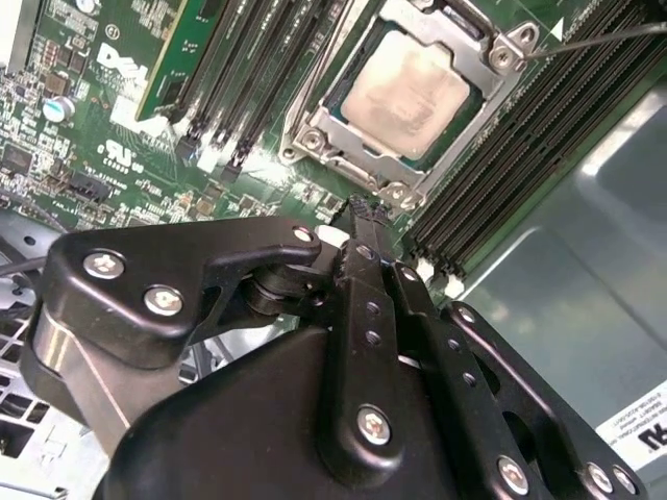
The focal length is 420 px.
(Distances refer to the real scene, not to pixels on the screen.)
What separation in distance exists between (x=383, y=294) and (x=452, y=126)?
0.361ft

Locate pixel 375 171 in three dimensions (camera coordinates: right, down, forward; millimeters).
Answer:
(20, -35, 187)

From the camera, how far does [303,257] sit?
4.46 inches

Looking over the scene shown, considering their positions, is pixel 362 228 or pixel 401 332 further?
pixel 362 228

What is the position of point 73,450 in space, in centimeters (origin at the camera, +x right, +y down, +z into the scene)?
(-10.4, 8.2, 16.5)

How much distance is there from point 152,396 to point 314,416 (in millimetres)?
26

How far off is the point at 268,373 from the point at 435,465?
32 millimetres

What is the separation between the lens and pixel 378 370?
75 millimetres

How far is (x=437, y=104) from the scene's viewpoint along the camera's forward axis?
0.171 metres

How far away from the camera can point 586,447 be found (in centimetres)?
8.6

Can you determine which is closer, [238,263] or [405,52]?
[238,263]

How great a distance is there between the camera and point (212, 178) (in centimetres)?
19.3

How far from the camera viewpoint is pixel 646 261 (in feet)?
0.492

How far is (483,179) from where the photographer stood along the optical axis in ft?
0.645

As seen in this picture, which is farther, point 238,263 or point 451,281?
point 451,281

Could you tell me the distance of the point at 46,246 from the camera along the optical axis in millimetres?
222

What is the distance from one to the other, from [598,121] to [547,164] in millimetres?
27

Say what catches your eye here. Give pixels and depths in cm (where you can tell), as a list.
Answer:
- cpu cover (313, 134): 17.7 cm
- thin lever rod (607, 41)
